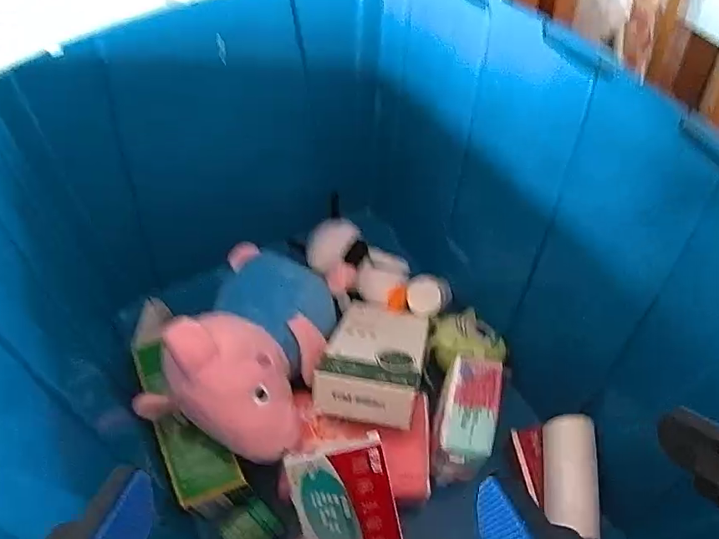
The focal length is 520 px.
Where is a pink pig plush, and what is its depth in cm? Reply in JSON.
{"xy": [230, 362], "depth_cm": 35.0}
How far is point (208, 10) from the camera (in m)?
0.362
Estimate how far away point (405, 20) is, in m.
0.385
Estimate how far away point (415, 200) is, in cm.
49.3
